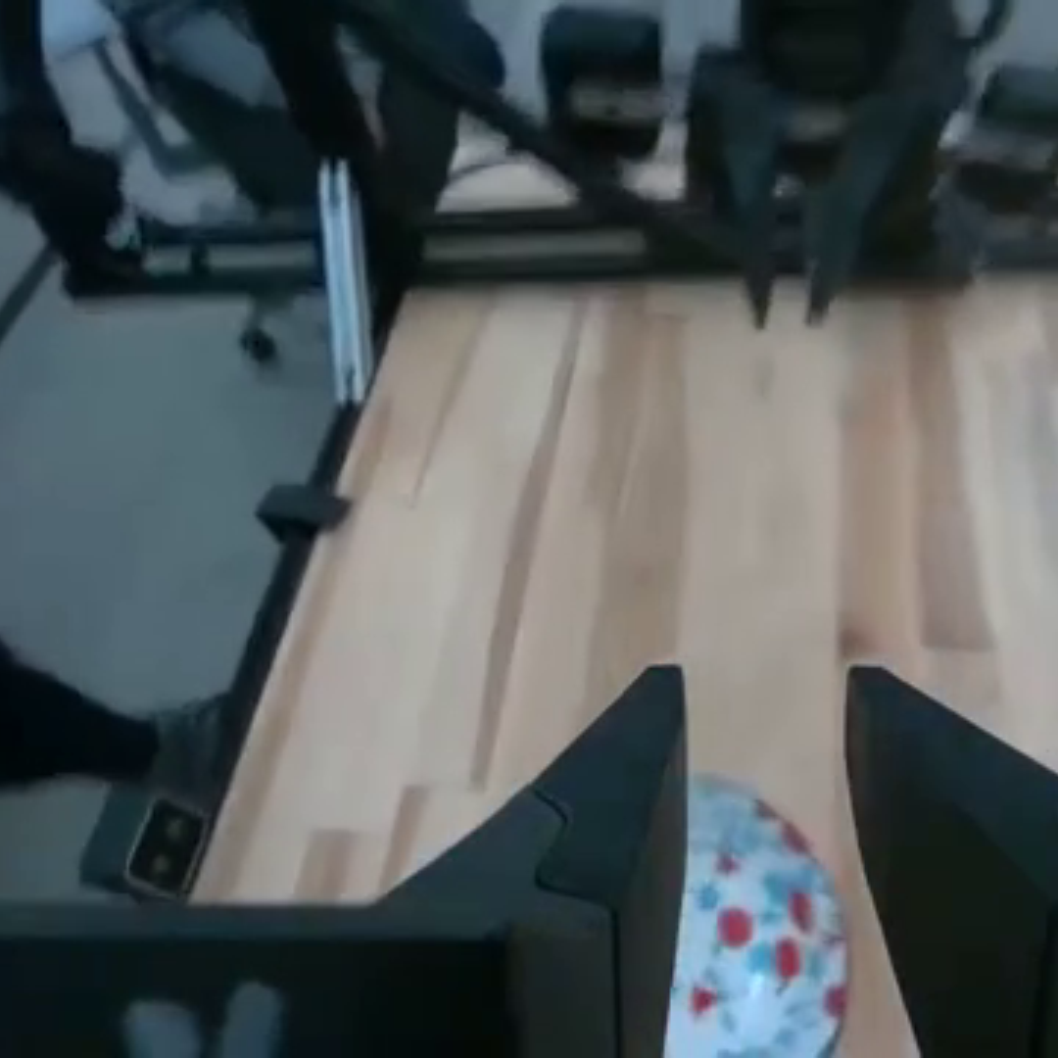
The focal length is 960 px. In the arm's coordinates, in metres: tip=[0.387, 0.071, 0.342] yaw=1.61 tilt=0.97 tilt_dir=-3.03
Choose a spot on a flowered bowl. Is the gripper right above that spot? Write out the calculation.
Flowered bowl: at (759, 994)
Where the gripper would land: below the image
Error right in the image ≈ -0.005 m
Error up in the image ≈ 0.014 m
Image right, in the arm's axes = (cos(yaw), sin(yaw)) = (cos(1.61), sin(1.61)) = (-0.039, 0.999)
Image up, in the arm's axes = (-sin(yaw), cos(yaw)) = (-0.999, -0.039)
Move = error right × image right + error up × image up = -0.005 × (-0.039, 0.999) + 0.014 × (-0.999, -0.039) = (-0.014, -0.006) m
Goal = tip + move = (0.387, 0.071) + (-0.014, -0.006) = (0.373, 0.065) m
Length of the move = √((-0.014)² + (-0.006)²) = 0.015 m
Lined up (within 0.02 m)? 0.015 < 0.02, so yes
